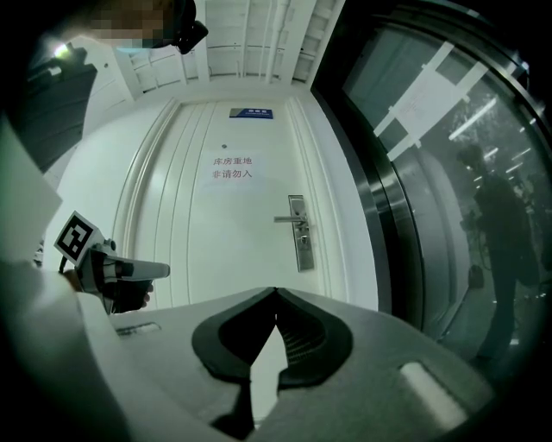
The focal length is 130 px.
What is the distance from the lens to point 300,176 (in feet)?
2.024

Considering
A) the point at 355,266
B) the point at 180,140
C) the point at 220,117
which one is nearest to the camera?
the point at 355,266

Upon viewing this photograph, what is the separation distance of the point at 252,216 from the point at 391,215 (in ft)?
2.235

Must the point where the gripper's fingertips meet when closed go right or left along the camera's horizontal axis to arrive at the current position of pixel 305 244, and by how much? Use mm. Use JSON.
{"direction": "right", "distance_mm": 121}

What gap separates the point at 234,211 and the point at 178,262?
0.998ft

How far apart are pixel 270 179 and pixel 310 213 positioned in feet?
0.787

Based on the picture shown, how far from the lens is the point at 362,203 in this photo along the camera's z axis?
0.617m

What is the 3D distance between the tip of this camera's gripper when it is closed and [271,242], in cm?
40.3

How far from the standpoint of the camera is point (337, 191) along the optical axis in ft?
1.908

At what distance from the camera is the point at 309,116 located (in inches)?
28.88

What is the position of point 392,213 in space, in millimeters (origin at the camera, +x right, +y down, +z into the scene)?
(585, -31, 531)

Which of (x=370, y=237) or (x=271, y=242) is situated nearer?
(x=271, y=242)

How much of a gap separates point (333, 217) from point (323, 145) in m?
0.440

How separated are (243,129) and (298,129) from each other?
0.324 meters

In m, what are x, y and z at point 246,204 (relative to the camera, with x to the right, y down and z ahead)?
(-0.132, -0.065, 0.531)

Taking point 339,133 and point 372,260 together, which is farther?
point 339,133

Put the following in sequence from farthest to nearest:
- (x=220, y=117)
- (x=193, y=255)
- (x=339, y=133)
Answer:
(x=339, y=133), (x=220, y=117), (x=193, y=255)

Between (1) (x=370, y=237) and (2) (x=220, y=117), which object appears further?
(2) (x=220, y=117)

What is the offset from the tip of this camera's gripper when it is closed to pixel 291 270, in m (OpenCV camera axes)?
(0.063, 0.148, 0.383)

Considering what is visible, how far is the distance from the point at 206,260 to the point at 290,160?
0.603 meters

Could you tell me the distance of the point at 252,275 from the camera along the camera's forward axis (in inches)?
18.10

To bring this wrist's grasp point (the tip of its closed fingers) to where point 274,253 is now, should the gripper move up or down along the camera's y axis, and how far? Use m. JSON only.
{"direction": "down", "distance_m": 0.079}

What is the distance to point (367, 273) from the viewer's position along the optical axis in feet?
1.644

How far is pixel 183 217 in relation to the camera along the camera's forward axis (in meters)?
0.466

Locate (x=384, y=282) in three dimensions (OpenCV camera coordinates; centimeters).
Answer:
(49.8, 29.5, 47.0)

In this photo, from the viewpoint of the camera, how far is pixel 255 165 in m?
0.591

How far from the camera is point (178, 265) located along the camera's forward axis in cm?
41.3
